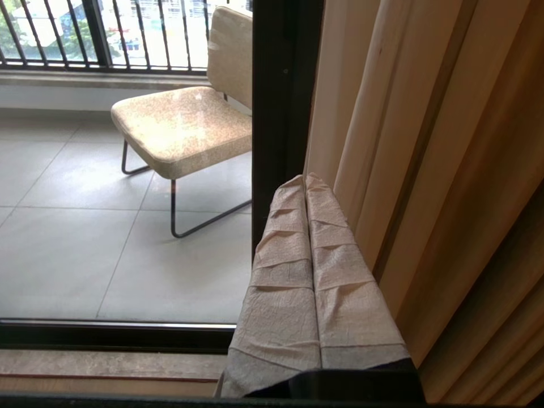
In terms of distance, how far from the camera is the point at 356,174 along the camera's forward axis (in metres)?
0.414

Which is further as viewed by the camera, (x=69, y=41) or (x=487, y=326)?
(x=69, y=41)

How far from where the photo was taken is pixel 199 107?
170.3 cm

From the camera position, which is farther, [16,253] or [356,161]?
[16,253]

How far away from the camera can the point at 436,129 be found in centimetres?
36.1

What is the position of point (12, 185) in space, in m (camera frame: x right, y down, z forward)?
(-1.312, -0.094, 1.831)

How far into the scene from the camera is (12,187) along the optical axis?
1818 mm

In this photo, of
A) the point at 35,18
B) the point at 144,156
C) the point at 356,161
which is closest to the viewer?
the point at 356,161

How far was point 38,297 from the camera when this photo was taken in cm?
138.4

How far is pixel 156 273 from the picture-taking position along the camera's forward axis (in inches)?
58.41

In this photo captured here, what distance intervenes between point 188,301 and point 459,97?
1264 millimetres

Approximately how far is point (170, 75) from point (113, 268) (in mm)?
1227

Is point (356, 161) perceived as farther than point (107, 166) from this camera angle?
No

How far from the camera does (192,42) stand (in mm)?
2088

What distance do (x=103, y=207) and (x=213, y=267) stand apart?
2.179ft

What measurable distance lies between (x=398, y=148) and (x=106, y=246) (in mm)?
1489

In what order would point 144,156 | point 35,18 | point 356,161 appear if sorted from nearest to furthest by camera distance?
1. point 356,161
2. point 144,156
3. point 35,18

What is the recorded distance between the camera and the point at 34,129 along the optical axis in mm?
2179

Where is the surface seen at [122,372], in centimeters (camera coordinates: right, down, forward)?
(-48.2, 54.5, 115.7)

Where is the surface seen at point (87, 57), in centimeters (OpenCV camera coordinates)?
(-109.8, -87.1, 216.6)

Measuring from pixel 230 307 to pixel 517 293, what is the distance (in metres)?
1.057

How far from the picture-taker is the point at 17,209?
1707 millimetres

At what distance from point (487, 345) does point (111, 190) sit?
1.732 metres
